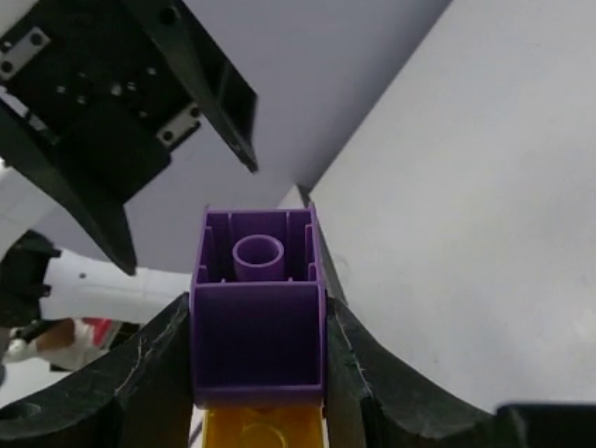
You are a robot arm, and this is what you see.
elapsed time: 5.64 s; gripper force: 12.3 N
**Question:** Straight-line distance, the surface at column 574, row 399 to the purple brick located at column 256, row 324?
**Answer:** 37.2 cm

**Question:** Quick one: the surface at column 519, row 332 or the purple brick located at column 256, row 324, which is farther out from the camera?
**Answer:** the surface at column 519, row 332

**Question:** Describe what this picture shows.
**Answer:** A close-up view shows black gripper fingers holding a purple plastic brick with an orange-yellow one beneath it, with another black gripper and white robot arm parts blurred in the background.

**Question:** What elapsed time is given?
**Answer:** The elapsed time given is 5.64 s.

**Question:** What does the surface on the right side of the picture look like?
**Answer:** A plain, pale grey-white surface

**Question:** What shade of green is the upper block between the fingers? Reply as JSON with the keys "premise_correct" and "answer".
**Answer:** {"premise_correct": false, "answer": "The upper block is not green; it is purple."}

